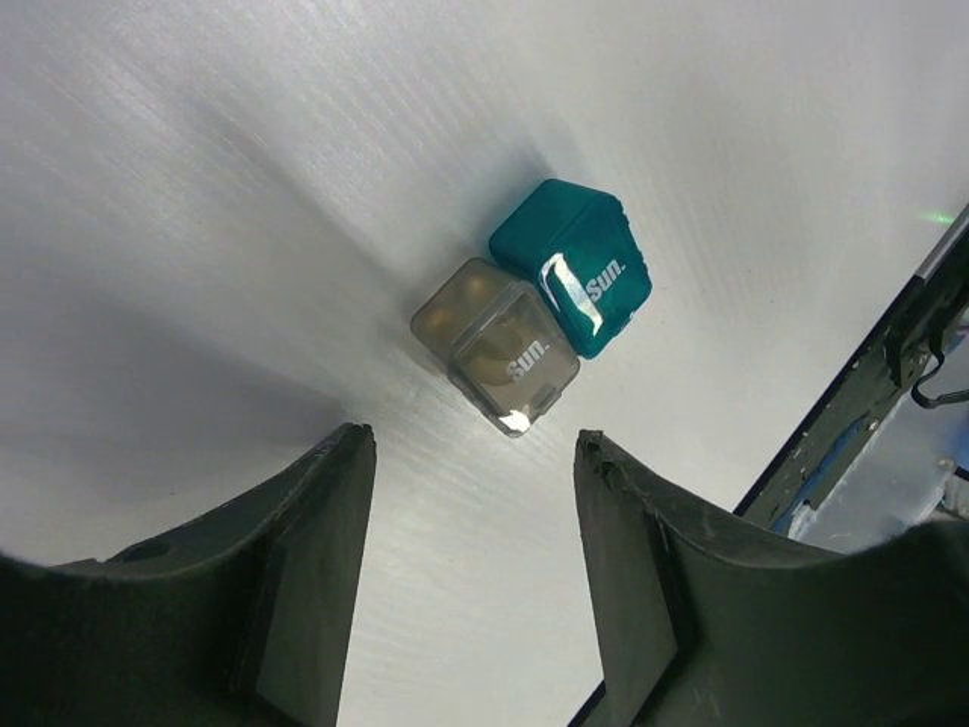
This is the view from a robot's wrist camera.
Distance from the claw tips to the teal-blue plastic cube at pixel (567, 241) is estimated at 5.3 cm.
